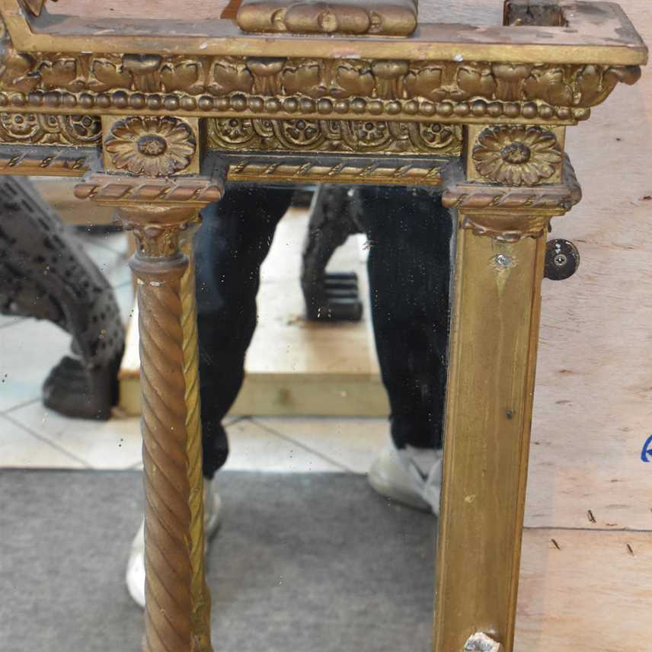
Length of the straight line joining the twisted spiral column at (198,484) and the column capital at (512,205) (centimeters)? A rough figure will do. Straight line: 32 cm.
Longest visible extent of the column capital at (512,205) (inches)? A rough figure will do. About 4 in, I think.
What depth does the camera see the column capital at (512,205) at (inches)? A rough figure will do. The camera is 52 in from the column capital at (512,205).
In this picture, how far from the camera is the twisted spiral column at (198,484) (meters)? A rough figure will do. Its depth is about 1.43 m.
